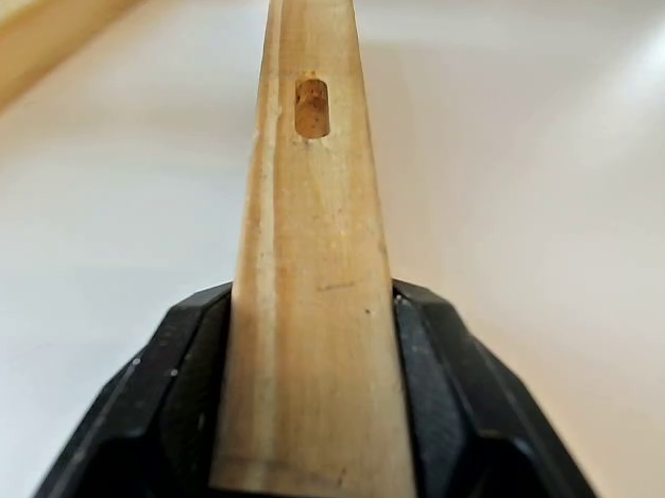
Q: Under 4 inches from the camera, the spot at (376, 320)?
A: Yes.
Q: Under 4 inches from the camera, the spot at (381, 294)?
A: Yes.
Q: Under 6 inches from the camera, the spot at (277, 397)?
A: Yes.
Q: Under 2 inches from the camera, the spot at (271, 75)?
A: No.
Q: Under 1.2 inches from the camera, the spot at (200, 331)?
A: No.
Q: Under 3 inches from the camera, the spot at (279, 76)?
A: No.
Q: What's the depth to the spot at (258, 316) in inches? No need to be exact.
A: 3 inches.
